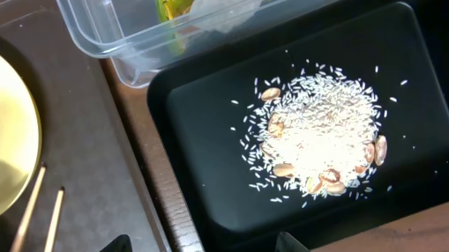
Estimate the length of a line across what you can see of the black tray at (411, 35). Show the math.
Actual size ≈ 19.7 cm
Edges: (296, 19), (370, 229)
Apparent size = sqrt((370 - 296)^2 + (229 - 19)^2) = 223 px
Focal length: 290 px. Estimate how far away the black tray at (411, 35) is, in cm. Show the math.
Distance from the camera = focal length * actual size / apparent size = 290 * 19.7 / 223 = 25.6 cm
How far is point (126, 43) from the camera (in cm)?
17.7
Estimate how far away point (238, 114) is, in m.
0.276
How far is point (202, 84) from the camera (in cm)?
27.6
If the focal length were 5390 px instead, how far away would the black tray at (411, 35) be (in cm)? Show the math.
Distance from the camera = focal length * actual size / apparent size = 5390 * 19.7 / 223 = 476.2 cm
